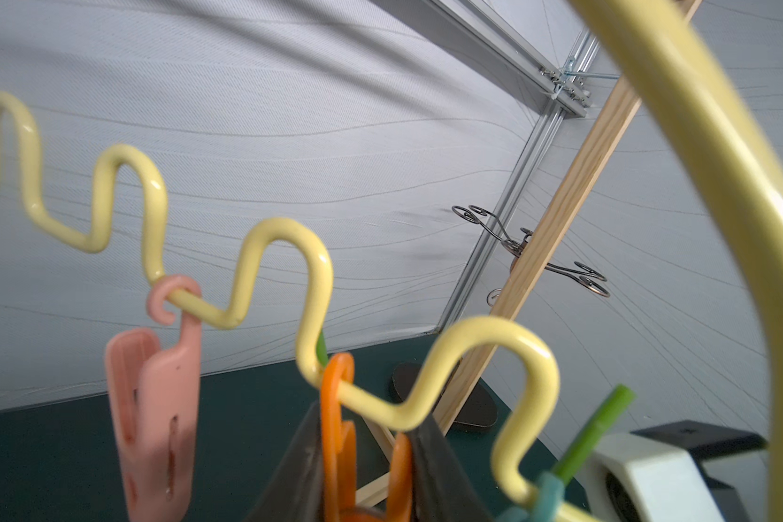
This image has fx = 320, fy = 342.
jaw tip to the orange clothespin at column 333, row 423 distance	0.021 m
